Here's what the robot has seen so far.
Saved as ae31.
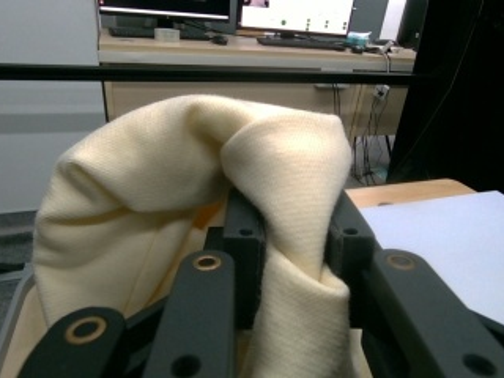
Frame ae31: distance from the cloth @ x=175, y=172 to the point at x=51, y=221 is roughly 39 mm
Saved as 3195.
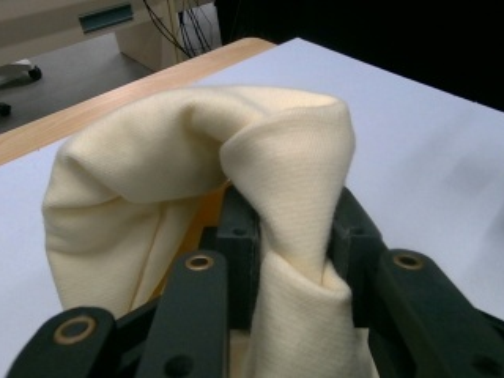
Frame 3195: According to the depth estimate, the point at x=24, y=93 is 1610 mm from the camera.
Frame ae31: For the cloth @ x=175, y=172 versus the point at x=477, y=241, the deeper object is the point at x=477, y=241.
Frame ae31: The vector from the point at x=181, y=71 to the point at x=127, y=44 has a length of 324 mm.
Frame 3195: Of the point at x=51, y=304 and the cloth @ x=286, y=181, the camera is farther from the point at x=51, y=304.
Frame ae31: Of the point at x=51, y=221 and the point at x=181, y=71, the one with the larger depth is the point at x=181, y=71.
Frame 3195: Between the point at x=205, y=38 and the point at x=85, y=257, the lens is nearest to the point at x=85, y=257.
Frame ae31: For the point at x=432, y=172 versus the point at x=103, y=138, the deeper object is the point at x=432, y=172.
